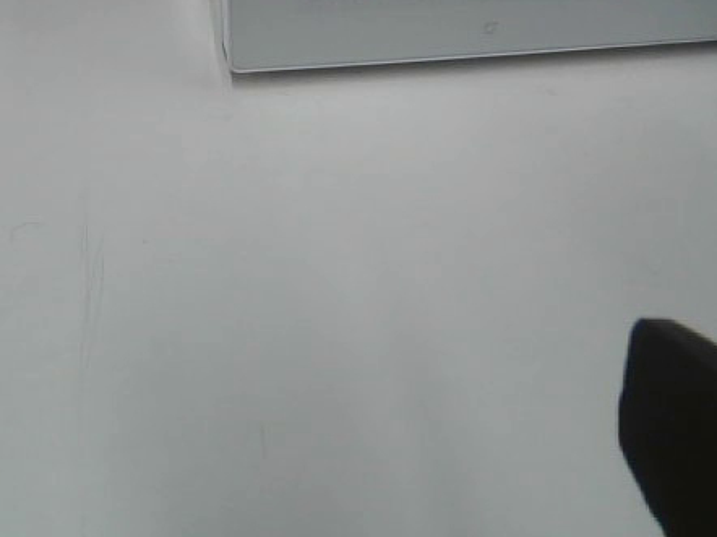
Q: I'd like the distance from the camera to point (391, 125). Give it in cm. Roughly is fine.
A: 51 cm
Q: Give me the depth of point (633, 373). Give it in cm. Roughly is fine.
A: 12 cm
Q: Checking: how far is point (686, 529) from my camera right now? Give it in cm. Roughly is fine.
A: 11 cm
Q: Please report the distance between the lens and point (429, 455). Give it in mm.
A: 381 mm
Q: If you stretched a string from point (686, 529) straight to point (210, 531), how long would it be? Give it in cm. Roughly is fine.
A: 27 cm
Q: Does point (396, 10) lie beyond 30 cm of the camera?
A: yep
